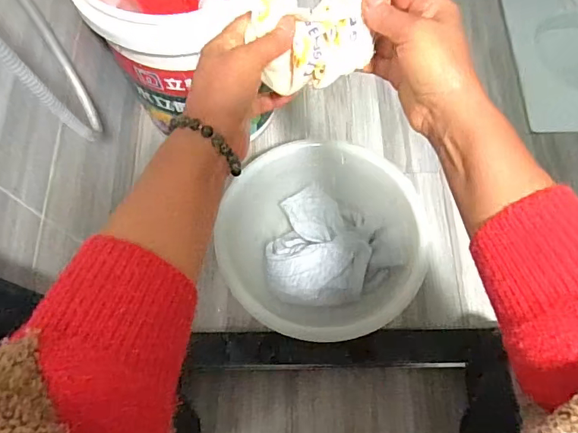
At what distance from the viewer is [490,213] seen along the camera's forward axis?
0.30 m

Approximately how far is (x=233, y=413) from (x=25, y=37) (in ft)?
2.02

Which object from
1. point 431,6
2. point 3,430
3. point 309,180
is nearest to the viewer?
point 3,430

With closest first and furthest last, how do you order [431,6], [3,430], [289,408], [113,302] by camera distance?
[3,430], [113,302], [431,6], [289,408]

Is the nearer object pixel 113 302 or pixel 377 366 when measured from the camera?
pixel 113 302

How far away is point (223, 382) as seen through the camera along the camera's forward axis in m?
0.77

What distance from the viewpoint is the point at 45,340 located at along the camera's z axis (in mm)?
236

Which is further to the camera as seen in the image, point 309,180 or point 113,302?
point 309,180

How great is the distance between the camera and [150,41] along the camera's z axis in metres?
0.62

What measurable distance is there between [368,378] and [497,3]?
3.000 ft

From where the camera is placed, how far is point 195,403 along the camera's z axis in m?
0.75

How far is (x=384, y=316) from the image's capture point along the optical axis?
71.9 centimetres

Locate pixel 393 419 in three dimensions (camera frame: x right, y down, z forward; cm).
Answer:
(16.8, 32.8, 74.8)

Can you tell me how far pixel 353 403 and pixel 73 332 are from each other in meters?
0.61

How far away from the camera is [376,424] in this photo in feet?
2.45

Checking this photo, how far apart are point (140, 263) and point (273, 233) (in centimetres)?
57.0

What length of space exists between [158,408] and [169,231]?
0.10 meters

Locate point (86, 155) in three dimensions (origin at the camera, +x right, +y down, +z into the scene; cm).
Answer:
(-30.9, -9.4, 70.9)

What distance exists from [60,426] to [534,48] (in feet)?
3.76

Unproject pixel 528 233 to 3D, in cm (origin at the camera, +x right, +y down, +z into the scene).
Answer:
(14.6, 1.0, 28.2)

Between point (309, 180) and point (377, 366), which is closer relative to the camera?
point (377, 366)

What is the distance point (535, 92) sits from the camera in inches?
38.80

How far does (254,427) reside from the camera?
75.0 cm
